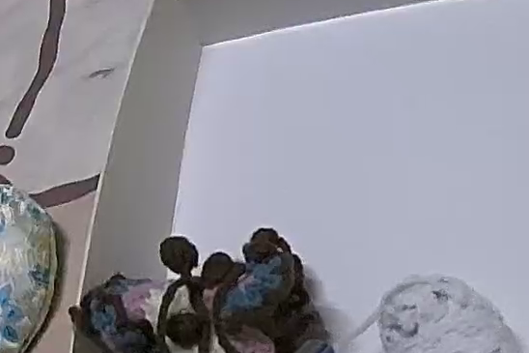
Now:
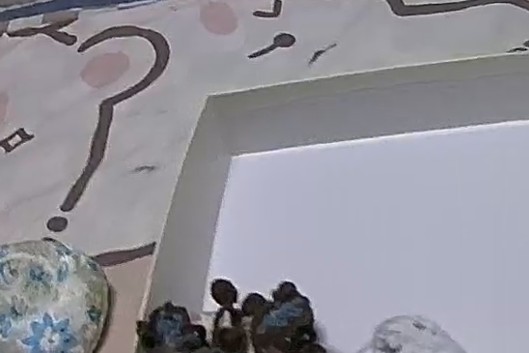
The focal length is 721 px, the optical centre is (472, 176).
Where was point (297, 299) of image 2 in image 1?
[277, 256]
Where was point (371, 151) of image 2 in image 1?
[374, 29]
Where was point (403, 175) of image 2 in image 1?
[416, 60]
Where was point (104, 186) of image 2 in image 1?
[57, 98]
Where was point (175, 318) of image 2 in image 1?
[108, 311]
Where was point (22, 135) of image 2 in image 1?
out of view
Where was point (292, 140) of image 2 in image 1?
[274, 22]
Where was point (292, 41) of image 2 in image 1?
out of view
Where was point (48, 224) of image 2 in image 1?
out of view
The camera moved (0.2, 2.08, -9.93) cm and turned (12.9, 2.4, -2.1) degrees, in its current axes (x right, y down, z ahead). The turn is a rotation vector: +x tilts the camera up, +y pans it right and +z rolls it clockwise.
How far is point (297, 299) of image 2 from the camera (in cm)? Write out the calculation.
In image 1: (277, 256)
Lens distortion: too large to triangulate
Depth by eye ~ 31.8 cm
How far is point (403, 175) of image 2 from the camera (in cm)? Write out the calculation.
In image 1: (416, 60)
Lens distortion: small
Without the rotation = (416, 60) rotated by (-12.9, -2.4, 2.1) degrees = (387, 221)
Disparity in y = 221 - 175 = 46 px
Pixels from centre = 221 - 176 = 45 px
Depth = (focal length * move down - pixels from centre * move ahead) / disparity = (721 * 2.08 - 45 * (-9.93)) / 46 = (1499.68 - (-446.85)) / 46 = 1946.53 / 46 = 42.3 cm
